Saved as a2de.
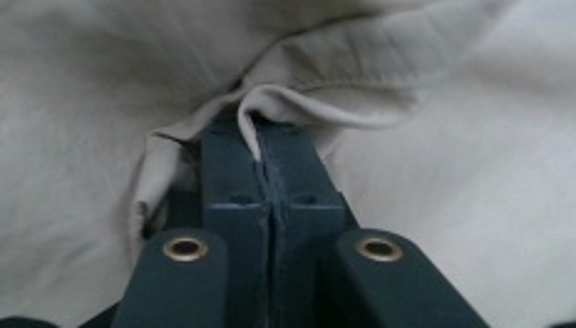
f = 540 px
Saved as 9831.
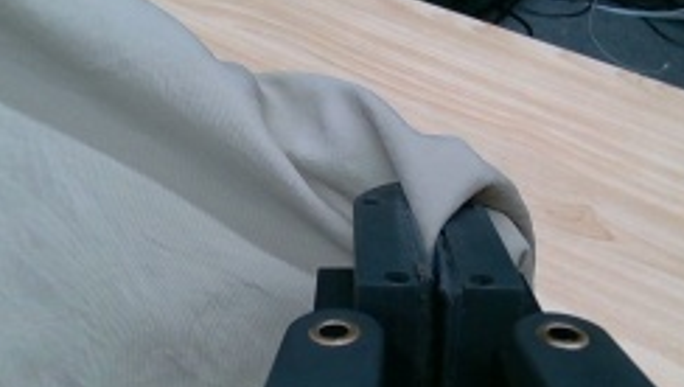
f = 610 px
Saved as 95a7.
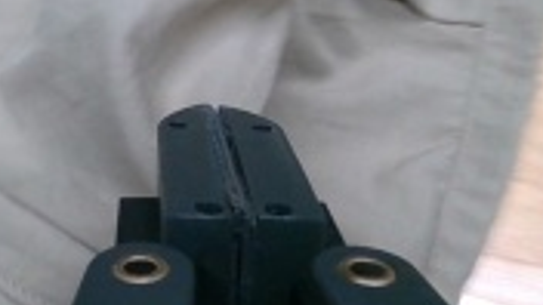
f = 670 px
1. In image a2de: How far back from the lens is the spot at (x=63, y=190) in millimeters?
99 mm.
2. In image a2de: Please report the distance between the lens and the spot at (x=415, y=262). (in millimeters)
76 mm.
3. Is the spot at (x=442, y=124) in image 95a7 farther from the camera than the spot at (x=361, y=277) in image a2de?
Yep.
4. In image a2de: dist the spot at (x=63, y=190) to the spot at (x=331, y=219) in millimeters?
52 mm.
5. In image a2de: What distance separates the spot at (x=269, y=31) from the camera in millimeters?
117 mm.
